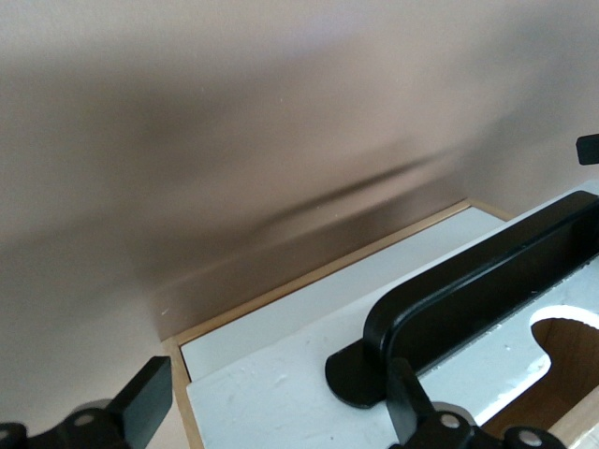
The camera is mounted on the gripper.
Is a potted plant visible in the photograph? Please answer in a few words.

No, none is visible.

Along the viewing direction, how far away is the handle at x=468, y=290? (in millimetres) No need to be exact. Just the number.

178

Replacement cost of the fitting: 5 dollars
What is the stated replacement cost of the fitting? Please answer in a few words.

5 dollars

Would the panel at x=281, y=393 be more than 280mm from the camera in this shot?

No.

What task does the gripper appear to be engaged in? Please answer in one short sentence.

The gripper appears to be opening or closing a piece of furniture by its handle.

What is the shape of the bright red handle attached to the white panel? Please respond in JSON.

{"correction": "The handle is black, not bright red.", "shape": "a long bar with rounded bends at its end"}

